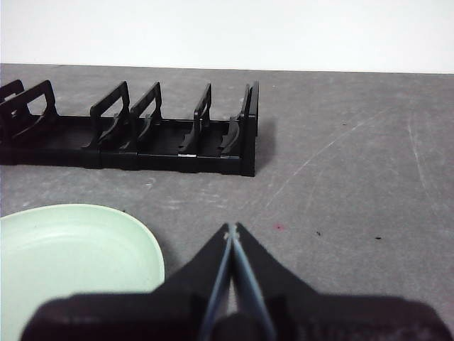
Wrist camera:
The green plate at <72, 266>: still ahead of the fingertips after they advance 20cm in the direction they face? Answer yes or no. no
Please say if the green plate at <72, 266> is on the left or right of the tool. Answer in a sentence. With the gripper as reference, the green plate at <72, 266> sits to the left.
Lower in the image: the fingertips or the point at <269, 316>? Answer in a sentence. The point at <269, 316> is lower in the image.
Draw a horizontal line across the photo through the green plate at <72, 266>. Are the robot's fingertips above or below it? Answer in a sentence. The robot's fingertips appear above the green plate at <72, 266> in the photo.
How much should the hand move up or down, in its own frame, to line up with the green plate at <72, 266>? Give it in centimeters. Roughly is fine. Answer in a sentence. Viewed through the wrist-mounted camera, the green plate at <72, 266> is displaced vertically from the gripper's boresight by 10cm down.
